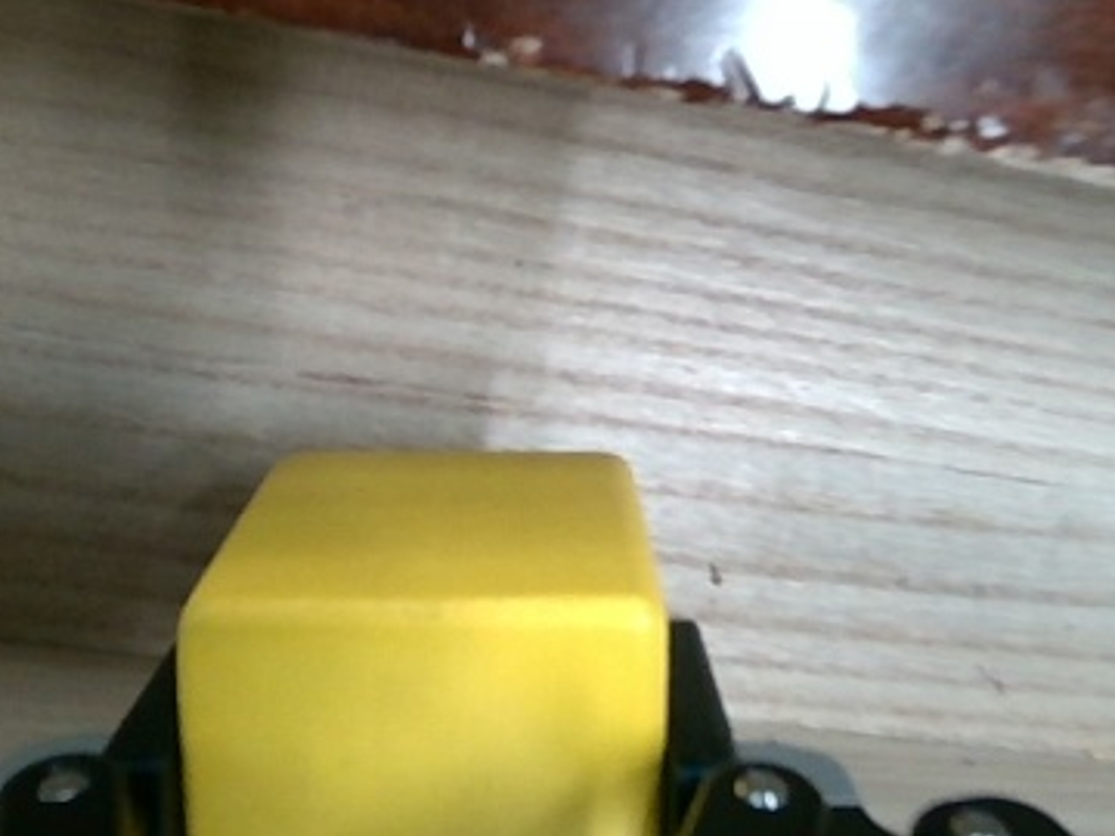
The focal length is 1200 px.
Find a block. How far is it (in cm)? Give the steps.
Location: (422, 639)
Edges: (184, 719), (664, 719)
Span in the image = 664 − 184 = 480 px
True span ≈ 4.9 cm
Depth = focal length × true span ÷ span in the image = 1200 × 4.9 ÷ 480 = 12.2 cm
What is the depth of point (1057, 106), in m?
0.13
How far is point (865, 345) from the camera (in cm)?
21.8
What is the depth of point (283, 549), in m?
0.14
